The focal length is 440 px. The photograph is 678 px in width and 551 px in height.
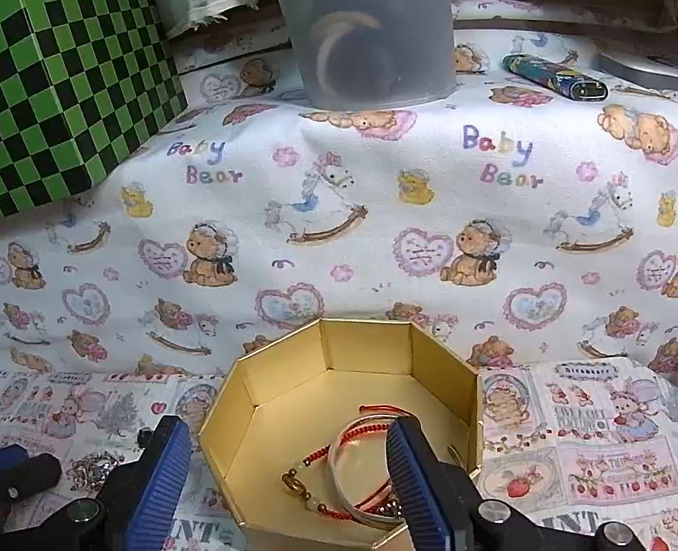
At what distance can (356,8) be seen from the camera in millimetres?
161

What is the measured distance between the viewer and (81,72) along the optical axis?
0.531 feet

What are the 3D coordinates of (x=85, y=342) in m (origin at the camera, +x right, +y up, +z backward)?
(-0.172, -0.044, -0.261)

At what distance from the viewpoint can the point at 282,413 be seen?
22.7cm

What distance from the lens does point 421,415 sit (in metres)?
0.215

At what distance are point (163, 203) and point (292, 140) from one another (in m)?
0.070

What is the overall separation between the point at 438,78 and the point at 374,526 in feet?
0.653

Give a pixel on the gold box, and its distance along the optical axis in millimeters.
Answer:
(233, 452), 203 millimeters

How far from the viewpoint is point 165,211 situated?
199 mm

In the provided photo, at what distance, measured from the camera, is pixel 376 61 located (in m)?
0.174

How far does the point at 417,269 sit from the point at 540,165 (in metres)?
0.078

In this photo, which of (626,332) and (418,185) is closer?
(418,185)

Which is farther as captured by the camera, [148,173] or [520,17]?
[520,17]

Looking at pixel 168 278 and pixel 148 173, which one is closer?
pixel 148 173

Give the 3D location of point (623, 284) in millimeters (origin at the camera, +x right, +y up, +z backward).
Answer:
(152, -1, -199)

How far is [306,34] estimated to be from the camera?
0.177 m

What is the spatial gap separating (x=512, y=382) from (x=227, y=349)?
0.544 feet

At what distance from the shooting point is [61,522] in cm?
6.1
